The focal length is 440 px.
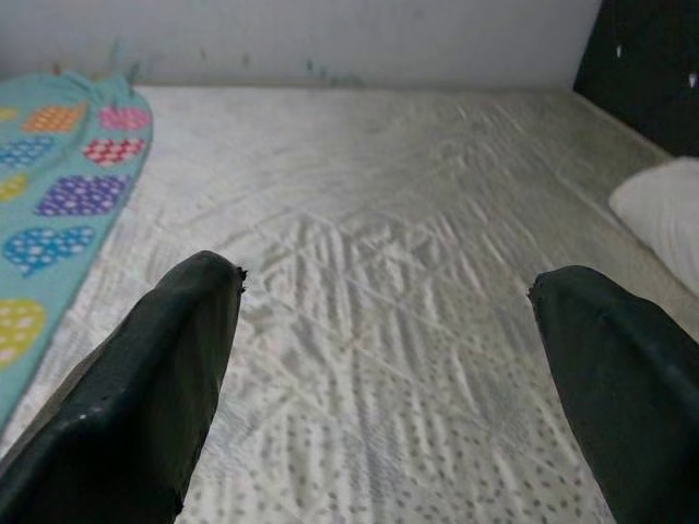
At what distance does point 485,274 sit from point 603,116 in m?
0.86

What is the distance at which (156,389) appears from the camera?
0.06 m

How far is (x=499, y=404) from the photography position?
1.679 ft

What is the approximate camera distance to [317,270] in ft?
2.23

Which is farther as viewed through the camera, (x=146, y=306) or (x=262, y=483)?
(x=262, y=483)

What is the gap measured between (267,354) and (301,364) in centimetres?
4.7

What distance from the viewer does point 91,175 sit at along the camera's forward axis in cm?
86.0

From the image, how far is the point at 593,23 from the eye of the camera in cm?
131.0

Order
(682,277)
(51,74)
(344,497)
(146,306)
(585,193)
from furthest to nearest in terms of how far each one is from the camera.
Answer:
1. (51,74)
2. (585,193)
3. (682,277)
4. (344,497)
5. (146,306)

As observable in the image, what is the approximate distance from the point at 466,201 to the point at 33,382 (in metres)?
0.73

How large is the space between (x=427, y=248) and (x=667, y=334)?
67.3 cm

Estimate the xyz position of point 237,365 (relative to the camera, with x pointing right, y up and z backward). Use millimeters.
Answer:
(-136, -132, -536)

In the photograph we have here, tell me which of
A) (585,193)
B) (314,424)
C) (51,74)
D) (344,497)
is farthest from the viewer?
(51,74)

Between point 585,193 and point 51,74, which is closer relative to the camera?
point 585,193

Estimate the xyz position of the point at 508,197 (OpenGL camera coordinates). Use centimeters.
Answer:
(31.6, 11.8, -88.8)

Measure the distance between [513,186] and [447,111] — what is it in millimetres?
400

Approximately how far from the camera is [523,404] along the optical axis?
514 millimetres

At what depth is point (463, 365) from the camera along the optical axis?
55.2 centimetres

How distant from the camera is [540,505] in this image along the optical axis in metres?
0.43

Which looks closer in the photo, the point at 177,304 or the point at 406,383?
the point at 177,304

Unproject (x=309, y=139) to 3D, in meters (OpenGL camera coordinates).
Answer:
(-0.095, 0.274, -1.043)

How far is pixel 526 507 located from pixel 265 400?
0.940ft

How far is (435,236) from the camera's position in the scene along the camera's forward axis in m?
0.77
